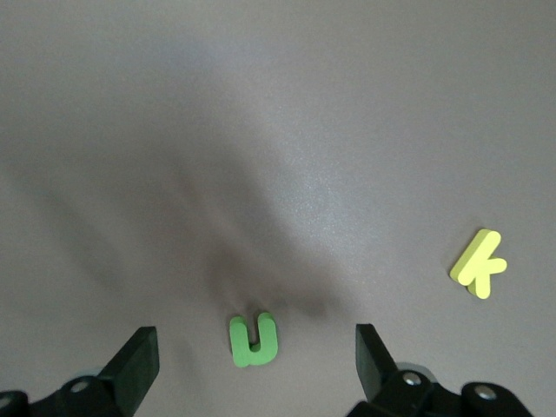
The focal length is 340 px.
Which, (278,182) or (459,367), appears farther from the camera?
(459,367)

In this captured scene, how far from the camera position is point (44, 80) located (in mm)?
152

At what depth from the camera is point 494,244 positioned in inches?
6.88

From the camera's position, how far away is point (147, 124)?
0.159m

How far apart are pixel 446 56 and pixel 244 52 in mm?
103

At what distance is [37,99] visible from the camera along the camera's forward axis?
15.3cm

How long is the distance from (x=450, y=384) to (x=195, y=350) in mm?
143

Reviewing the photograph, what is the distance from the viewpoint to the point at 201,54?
15.8 centimetres

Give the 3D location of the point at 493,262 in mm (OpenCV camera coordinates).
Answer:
(112, 28, 176)

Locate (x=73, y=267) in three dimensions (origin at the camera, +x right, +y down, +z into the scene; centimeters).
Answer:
(-10.0, 2.8, 16.1)

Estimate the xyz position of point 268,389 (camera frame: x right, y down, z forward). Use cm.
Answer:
(-0.6, 9.6, 17.8)

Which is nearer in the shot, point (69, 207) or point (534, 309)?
point (69, 207)

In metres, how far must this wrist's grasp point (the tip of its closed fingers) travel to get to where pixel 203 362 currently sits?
0.036

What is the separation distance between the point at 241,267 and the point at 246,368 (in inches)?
2.16

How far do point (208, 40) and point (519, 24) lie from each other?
0.524 feet

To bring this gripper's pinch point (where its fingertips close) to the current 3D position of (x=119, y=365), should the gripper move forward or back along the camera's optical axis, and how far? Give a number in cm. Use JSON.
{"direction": "back", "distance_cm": 4.7}

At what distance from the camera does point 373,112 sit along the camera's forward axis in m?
0.170

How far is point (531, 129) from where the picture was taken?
7.06 inches

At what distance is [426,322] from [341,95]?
13.0cm

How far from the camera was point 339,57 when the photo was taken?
16.5 cm

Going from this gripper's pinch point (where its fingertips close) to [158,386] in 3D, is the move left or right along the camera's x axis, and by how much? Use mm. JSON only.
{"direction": "left", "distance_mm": 52}

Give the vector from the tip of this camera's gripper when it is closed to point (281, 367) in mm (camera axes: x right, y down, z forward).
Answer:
(12, 24, 14)

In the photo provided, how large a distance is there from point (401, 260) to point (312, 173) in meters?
0.067

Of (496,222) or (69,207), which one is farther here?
(496,222)

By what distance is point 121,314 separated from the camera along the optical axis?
0.545 feet
